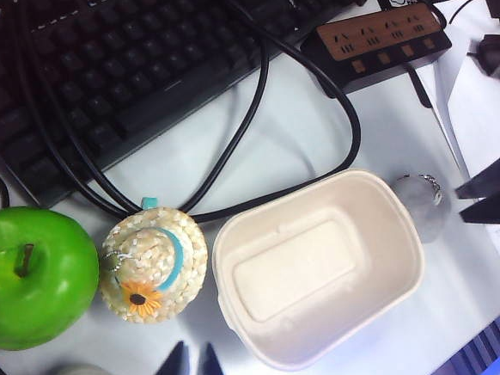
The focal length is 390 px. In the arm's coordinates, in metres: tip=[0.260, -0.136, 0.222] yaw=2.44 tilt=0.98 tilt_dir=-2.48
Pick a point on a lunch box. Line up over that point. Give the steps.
Lunch box: at (294, 273)
Where the gripper would land: (127, 363)
Error right in the picture ≈ 0.130 m
Error up in the picture ≈ 0.074 m
Picture right, in the arm's axes = (cos(yaw), sin(yaw)) = (cos(2.44), sin(2.44)) = (-0.764, 0.645)
Picture up, in the arm's axes = (-sin(yaw), cos(yaw)) = (-0.645, -0.764)
Move = error right * picture right + error up * picture up = 0.130 * (-0.764, 0.645) + 0.074 * (-0.645, -0.764) = (-0.147, 0.027) m
Goal = tip + move = (0.260, -0.136) + (-0.147, 0.027) = (0.113, -0.109) m
Distance to move = sqrt((-0.147)^2 + 0.027^2) = 0.149 m
Lined up before the move (within 0.02 m)? 0.149 >= 0.02, so no
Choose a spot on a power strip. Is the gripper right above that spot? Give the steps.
Power strip: at (375, 36)
Where the gripper would land: (127, 363)
Error right in the picture ≈ 0.222 m
Error up in the picture ≈ 0.341 m
Picture right, in the arm's axes = (cos(yaw), sin(yaw)) = (cos(2.44), sin(2.44)) = (-0.764, 0.645)
Picture up, in the arm's axes = (-sin(yaw), cos(yaw)) = (-0.645, -0.764)
Move = error right * picture right + error up * picture up = 0.222 * (-0.764, 0.645) + 0.341 * (-0.645, -0.764) = (-0.390, -0.117) m
Goal = tip + move = (0.260, -0.136) + (-0.390, -0.117) = (-0.130, -0.253) m
Distance to move = sqrt((-0.390)^2 + (-0.117)^2) = 0.407 m
Lined up (within 0.02 m)? 0.407 >= 0.02, so no
